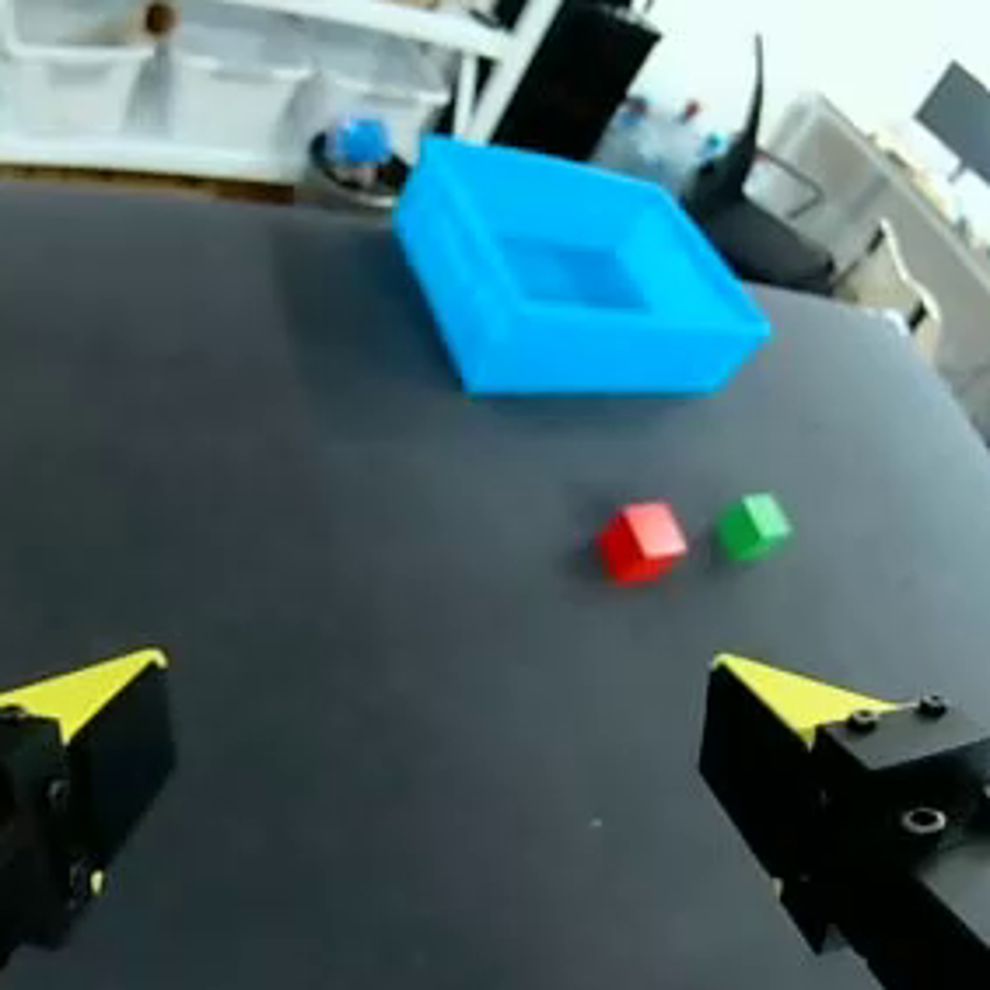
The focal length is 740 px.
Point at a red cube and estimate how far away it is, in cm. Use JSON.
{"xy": [641, 536], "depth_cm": 36.3}
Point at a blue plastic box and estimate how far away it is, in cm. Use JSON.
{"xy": [571, 281], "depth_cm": 55.2}
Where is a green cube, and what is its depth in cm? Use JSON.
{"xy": [750, 526], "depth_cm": 41.3}
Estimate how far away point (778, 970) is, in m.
0.24
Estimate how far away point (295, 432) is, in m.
0.36
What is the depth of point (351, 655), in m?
0.29
